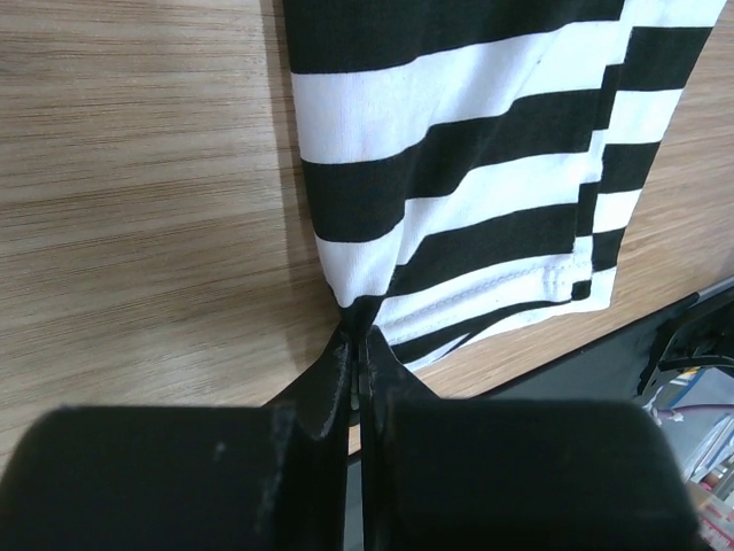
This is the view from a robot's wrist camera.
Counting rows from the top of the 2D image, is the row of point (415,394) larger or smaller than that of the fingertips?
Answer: larger
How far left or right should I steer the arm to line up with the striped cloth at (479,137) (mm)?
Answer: right 36 millimeters
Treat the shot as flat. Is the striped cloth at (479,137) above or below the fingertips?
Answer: above
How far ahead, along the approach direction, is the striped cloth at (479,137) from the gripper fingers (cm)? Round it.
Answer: 3 centimeters
